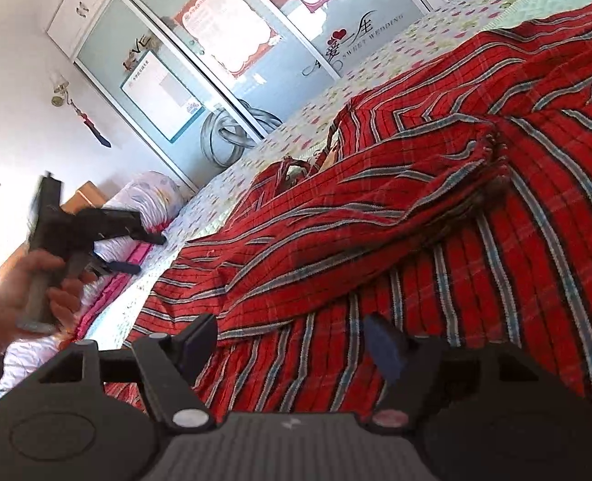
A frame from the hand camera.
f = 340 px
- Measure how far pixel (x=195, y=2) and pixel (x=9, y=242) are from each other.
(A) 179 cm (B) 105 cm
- A
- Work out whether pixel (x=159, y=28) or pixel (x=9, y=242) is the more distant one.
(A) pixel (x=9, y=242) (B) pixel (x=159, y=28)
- B
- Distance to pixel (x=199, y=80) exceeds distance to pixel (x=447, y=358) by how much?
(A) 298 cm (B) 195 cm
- B
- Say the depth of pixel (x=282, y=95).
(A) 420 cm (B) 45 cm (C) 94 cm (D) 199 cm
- D
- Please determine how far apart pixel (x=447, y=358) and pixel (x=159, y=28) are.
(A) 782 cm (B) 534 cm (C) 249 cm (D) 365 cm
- C
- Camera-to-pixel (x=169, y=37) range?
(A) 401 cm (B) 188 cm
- B
